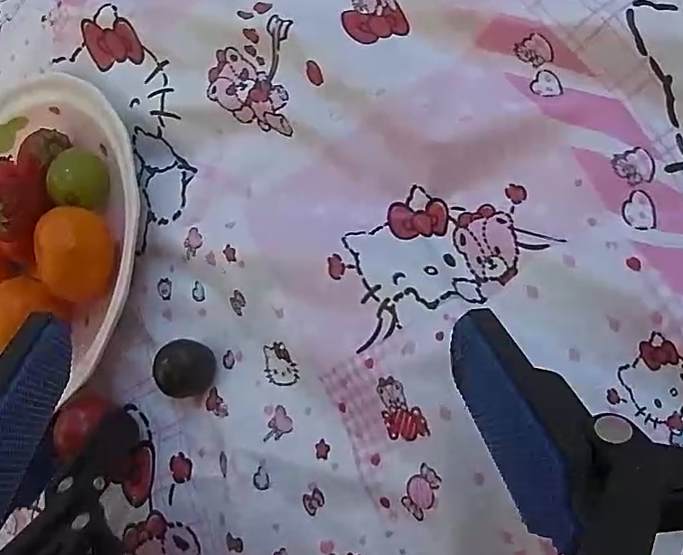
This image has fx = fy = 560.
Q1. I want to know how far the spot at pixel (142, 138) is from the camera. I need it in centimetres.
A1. 24.4 centimetres, roughly.

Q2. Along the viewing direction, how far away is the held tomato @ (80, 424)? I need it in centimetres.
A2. I'd estimate 21.8 centimetres.

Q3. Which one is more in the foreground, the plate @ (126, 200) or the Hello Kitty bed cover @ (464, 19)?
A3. I'd say the Hello Kitty bed cover.

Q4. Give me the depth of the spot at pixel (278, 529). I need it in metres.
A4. 0.183 metres.

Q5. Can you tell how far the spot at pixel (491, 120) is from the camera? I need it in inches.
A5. I'd estimate 7.1 inches.

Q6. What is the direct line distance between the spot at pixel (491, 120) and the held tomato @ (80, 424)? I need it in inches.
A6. ~8.0 inches

